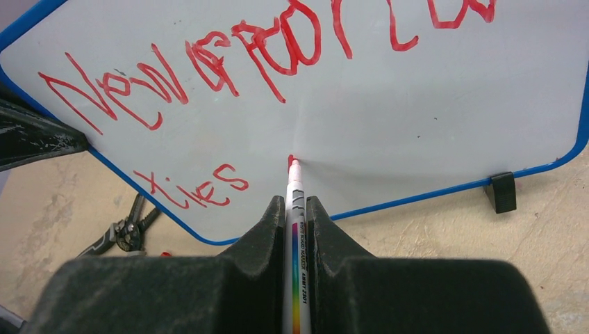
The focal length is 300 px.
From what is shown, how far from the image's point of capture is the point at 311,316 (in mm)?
93

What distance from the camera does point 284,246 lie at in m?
0.114

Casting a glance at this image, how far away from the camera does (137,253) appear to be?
13.62 inches

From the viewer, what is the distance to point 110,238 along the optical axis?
0.373 meters

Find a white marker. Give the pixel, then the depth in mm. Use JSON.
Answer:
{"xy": [296, 229], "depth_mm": 126}

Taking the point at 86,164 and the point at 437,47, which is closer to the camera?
the point at 437,47

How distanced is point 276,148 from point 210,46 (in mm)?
73

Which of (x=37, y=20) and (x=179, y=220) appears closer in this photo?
(x=37, y=20)

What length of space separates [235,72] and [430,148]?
0.126m

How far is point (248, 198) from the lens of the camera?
0.237 m

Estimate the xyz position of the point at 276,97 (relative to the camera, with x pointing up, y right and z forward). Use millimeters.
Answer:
(42, -13, 171)

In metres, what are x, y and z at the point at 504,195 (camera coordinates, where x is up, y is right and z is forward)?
(-0.016, 0.136, 0.199)

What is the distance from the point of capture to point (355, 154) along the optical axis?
19.7cm

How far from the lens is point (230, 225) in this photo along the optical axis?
264 mm

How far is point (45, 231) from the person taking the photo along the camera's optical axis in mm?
453

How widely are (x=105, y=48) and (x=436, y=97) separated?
0.179 meters

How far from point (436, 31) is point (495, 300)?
14.1 cm

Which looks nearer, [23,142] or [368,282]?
[368,282]
